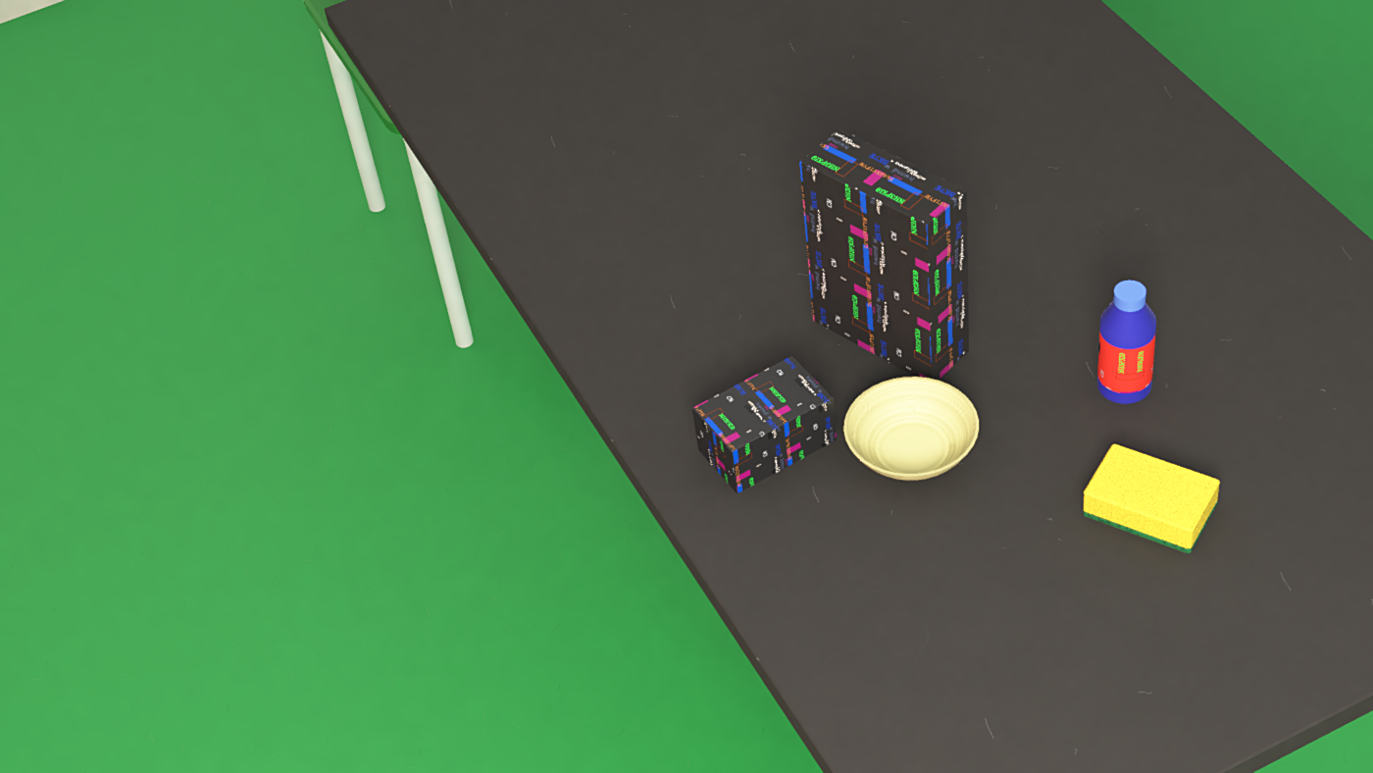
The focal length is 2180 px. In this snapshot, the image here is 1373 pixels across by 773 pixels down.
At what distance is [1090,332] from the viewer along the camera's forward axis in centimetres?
222.7

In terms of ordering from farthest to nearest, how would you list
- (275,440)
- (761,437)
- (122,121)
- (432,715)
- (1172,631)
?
(122,121), (275,440), (432,715), (761,437), (1172,631)

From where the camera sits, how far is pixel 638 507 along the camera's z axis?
3.15 meters

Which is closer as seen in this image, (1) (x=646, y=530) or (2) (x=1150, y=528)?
(2) (x=1150, y=528)

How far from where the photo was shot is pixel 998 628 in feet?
6.51

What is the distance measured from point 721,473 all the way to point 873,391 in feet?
0.56

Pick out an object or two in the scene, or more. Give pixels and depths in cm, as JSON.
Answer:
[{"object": "box", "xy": [887, 254], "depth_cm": 211.3}, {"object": "bowl", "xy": [911, 428], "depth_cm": 215.7}]

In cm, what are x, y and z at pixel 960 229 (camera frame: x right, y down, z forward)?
(26.4, -15.1, 209.3)

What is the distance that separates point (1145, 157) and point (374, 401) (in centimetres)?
140.2

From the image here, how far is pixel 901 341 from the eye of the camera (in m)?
2.19

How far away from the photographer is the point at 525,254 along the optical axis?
239.7 cm

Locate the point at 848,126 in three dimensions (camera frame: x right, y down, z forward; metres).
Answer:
(0.186, -0.298, 2.490)

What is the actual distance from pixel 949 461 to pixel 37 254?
82.27 inches

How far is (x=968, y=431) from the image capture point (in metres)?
2.12

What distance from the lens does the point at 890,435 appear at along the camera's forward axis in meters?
2.15

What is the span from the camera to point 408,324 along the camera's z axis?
136.51 inches

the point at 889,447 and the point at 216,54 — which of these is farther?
the point at 216,54

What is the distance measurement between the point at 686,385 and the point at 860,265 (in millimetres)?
224
